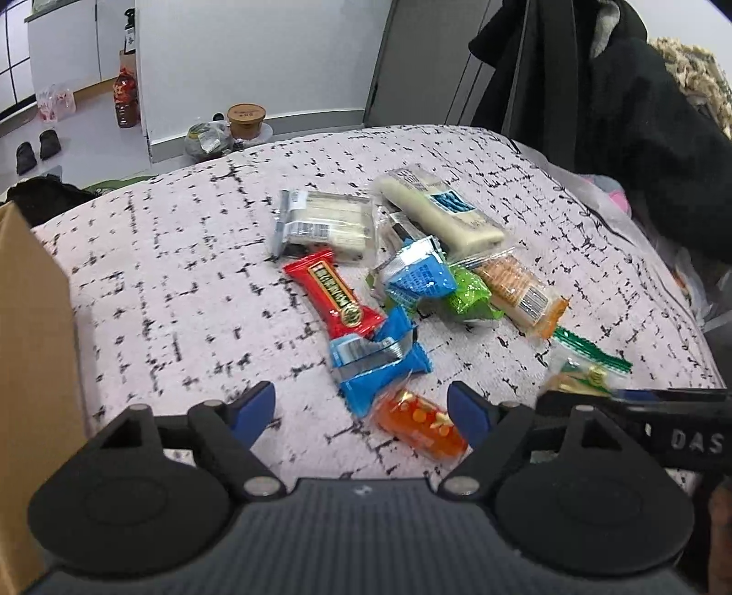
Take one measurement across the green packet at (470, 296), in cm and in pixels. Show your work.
Physical size ≈ 2.9 cm
Edge pixels: (452, 314), (484, 283)
Size in pixels = √((484 − 452)² + (314 − 283)²) = 45 px
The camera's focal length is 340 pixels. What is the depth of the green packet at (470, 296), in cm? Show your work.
Depth = focal length × physical size / size in pixels = 340 × 2.9 / 45 = 21.9 cm
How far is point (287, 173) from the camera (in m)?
0.300
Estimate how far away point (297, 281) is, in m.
0.227
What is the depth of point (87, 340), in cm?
17.5
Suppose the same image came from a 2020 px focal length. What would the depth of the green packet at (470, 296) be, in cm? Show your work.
Depth = focal length × physical size / size in pixels = 2020 × 2.9 / 45 = 130.2 cm
